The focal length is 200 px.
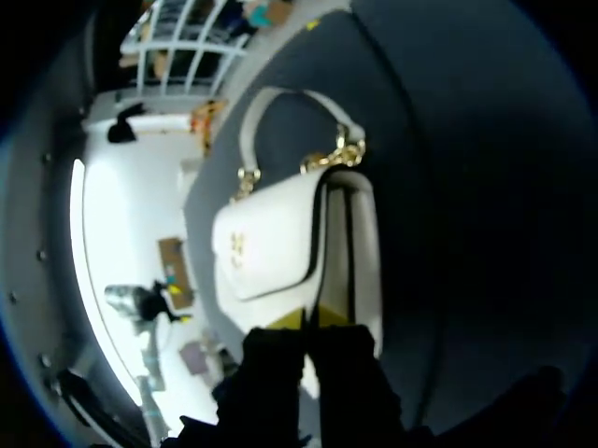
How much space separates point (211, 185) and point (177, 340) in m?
3.123

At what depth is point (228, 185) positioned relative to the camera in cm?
32.6

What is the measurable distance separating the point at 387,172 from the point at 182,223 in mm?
3052

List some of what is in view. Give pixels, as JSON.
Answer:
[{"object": "bag", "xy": [281, 243]}]

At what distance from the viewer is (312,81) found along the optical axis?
14.4 centimetres

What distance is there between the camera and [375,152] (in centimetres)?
11.7

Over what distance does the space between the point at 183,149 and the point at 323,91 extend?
10.692ft

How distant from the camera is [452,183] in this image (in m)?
0.083

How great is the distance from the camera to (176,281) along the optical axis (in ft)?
6.199

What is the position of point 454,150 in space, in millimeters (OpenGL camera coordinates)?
(78, 43, -78)

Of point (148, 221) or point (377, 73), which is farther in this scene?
point (148, 221)

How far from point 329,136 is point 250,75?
8.139ft

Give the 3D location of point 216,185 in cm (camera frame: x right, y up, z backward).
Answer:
(-19.7, 10.1, -38.9)

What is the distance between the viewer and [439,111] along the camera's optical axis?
0.257 ft

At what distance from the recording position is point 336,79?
125 millimetres

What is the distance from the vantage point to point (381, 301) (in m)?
0.120

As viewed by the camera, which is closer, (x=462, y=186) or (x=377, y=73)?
(x=462, y=186)

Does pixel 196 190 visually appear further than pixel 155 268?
No
